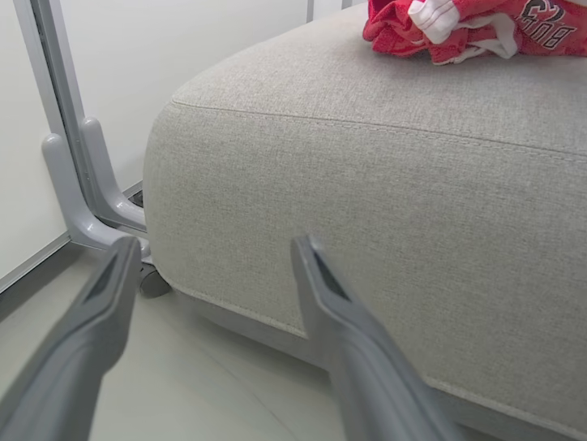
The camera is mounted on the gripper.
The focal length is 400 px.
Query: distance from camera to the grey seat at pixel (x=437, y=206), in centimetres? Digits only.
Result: 30.0
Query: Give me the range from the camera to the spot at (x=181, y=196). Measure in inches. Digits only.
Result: 15.5
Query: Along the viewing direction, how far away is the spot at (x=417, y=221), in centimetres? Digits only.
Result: 30.8
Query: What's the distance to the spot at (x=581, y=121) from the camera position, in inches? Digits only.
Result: 11.4
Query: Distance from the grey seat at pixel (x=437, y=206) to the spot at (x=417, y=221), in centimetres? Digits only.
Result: 1.7
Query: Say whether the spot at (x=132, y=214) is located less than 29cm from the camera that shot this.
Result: no
